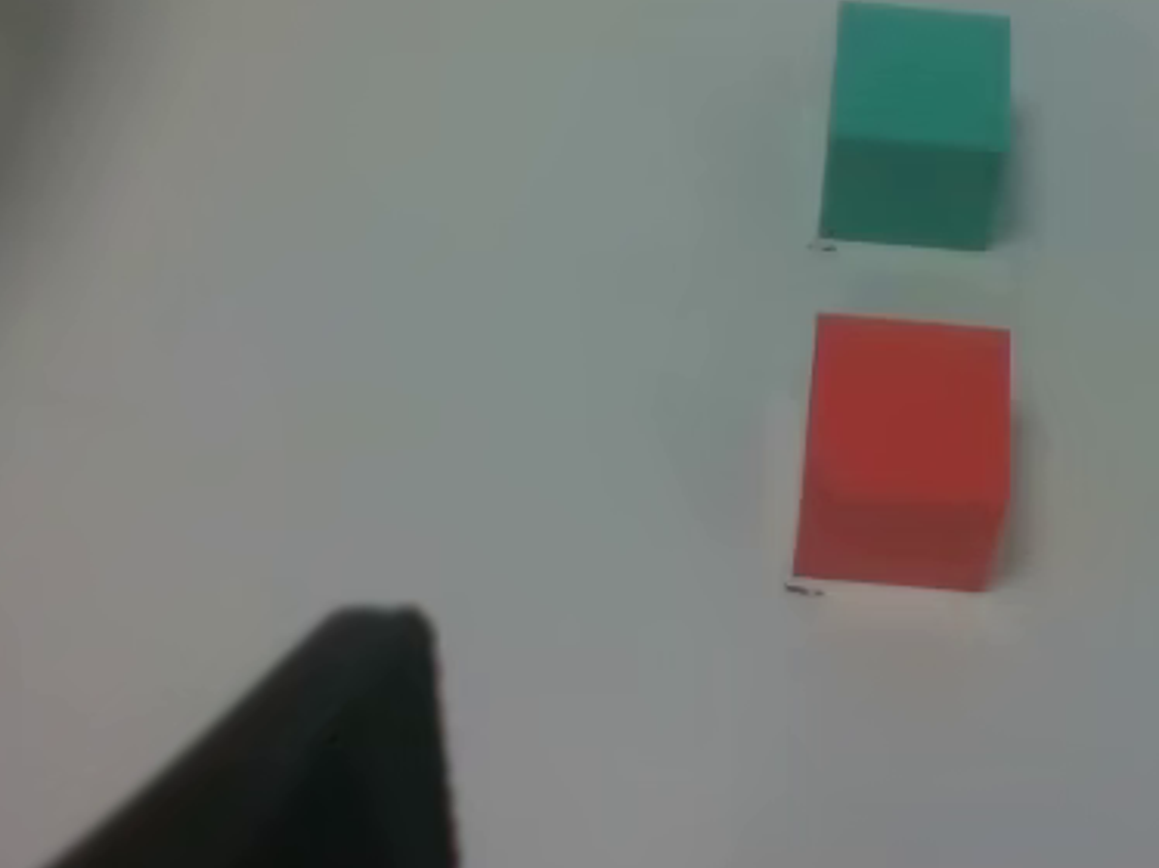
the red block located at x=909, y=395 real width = 4 centimeters
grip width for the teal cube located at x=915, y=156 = 4 centimeters
